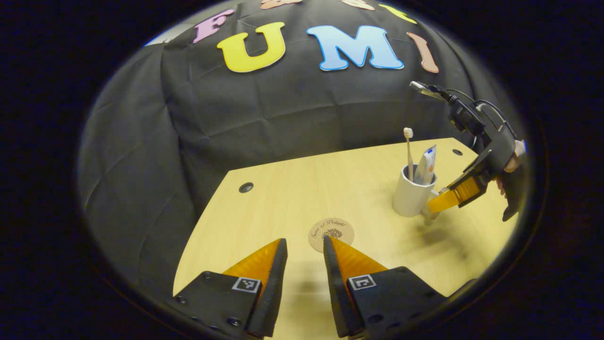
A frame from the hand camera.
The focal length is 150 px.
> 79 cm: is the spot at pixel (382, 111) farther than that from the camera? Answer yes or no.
No
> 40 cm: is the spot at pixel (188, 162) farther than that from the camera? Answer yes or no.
Yes
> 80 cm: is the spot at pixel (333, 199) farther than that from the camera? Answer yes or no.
No
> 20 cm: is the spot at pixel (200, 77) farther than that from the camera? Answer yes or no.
Yes
